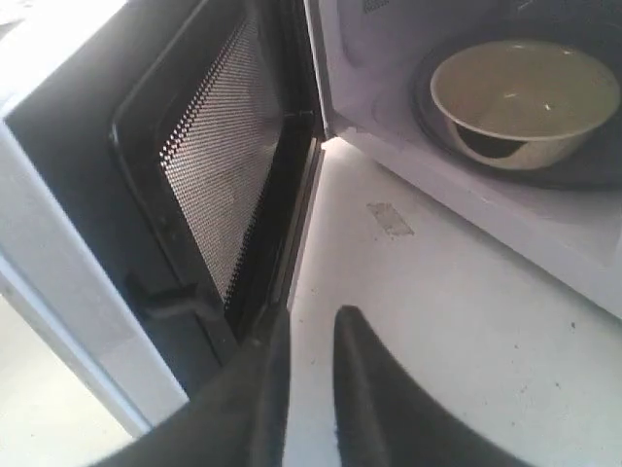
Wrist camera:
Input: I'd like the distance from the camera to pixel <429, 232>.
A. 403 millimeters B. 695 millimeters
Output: A
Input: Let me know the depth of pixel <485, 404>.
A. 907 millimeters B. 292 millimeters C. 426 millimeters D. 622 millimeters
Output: B
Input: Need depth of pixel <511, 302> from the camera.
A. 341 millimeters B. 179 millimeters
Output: A
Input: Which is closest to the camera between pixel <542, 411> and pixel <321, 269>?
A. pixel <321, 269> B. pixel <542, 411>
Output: B
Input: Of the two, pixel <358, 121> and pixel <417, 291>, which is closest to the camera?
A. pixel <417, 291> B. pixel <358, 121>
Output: A
